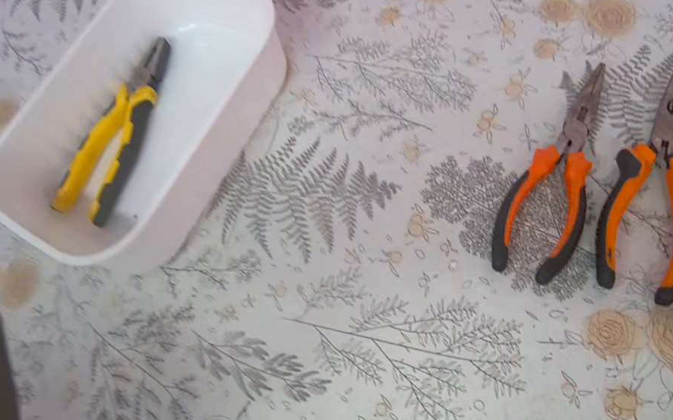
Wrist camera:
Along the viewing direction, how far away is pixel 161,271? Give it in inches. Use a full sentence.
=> Seen from the camera, pixel 161,271 lies at a depth of 16.2 in.
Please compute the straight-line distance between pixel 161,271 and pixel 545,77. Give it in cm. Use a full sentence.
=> Pixel 161,271 and pixel 545,77 are 33.7 cm apart.
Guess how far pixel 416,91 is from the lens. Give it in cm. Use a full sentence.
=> In this image, the depth of pixel 416,91 is roughly 41.8 cm.
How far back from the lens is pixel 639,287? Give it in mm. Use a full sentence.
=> The estimated depth of pixel 639,287 from the camera is 315 mm.
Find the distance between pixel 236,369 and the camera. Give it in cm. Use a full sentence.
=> From the lens, pixel 236,369 is about 36.4 cm away.
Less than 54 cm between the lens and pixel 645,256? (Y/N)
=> Y.
